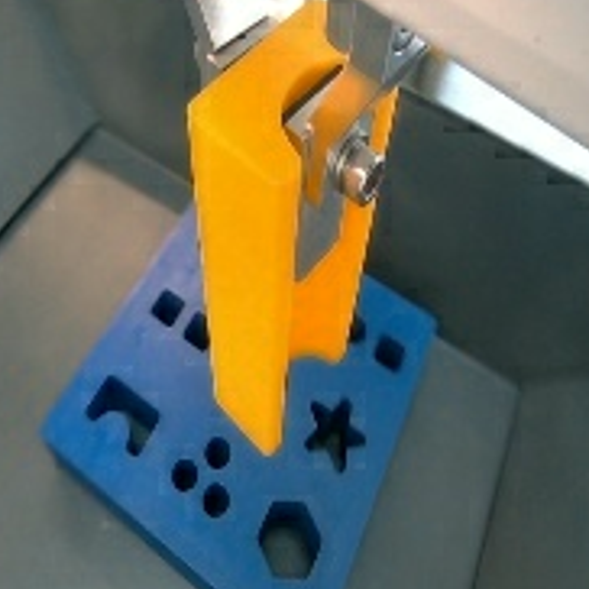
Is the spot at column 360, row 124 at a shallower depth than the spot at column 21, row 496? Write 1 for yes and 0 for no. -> 1
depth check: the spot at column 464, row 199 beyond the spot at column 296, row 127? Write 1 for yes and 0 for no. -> 1
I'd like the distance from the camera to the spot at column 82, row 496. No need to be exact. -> About 39 cm.
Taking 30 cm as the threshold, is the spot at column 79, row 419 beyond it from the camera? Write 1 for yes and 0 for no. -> 1
